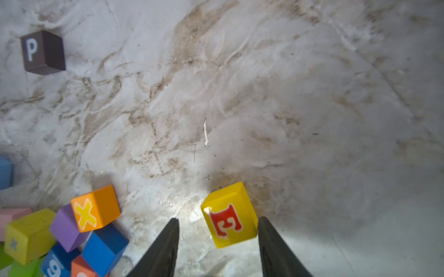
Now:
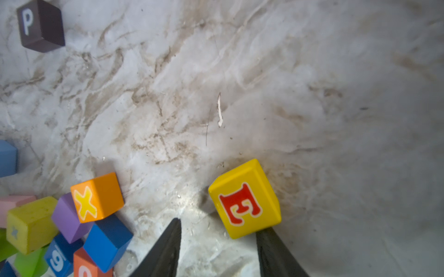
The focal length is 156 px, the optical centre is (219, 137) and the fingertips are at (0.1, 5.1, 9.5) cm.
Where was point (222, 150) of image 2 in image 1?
[208, 165]
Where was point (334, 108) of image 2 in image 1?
[294, 133]
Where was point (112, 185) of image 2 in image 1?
[110, 197]
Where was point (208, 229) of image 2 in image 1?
[197, 233]
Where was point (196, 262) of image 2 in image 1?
[186, 263]
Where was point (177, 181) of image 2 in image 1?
[169, 191]
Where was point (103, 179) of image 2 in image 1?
[102, 191]
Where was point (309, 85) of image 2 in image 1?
[275, 115]
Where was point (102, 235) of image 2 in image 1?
[100, 243]
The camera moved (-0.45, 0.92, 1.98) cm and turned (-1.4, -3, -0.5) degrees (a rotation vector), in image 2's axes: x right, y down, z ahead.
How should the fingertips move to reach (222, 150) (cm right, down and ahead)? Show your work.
In image 1: (208, 165)
Lens distortion: small, but non-square pixels can throw off triangulation
Estimated depth: about 10.0 cm
Right of the camera = (x - centre x) * depth / focal length = (222 - 219) * 10.0 / 156 = 0.2 cm
Down from the camera = (y - centre y) * depth / focal length = (150 - 137) * 10.0 / 156 = 0.8 cm
From the fingertips = (right, down, depth) - fingertips = (0.2, 0.8, 10.0) - (0.1, 5.1, 9.5) = (0.1, -4.3, 0.5) cm
Would the fingertips close on that exact spot? no
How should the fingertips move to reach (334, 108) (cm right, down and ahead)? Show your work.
In image 1: (294, 133)
Lens distortion: small
Corrected for the turn = (294, 133) rotated by (1.4, 3, 0.5) degrees = (304, 130)
Disparity in x = 304 - 334 = -30 px
Pixels from centre = 304 - 219 = 85 px
Depth = (focal length * move right - pixels from centre * move ahead) / disparity = (156 * (-0.45) - 85 * 1.98) / (-30) = (-70.2 - 168.3) / (-30) = -238.5 / (-30) = 8.0 cm
Right of the camera = (x - centre x) * depth / focal length = (334 - 219) * 8.0 / 156 = 5.9 cm
Down from the camera = (y - centre y) * depth / focal length = (108 - 137) * 8.0 / 156 = -1.5 cm
From the fingertips = (right, down, depth) - fingertips = (5.9, -1.5, 8.0) - (0.1, 5.1, 9.5) = (5.8, -6.6, -1.5) cm
Would the fingertips close on that exact spot? no
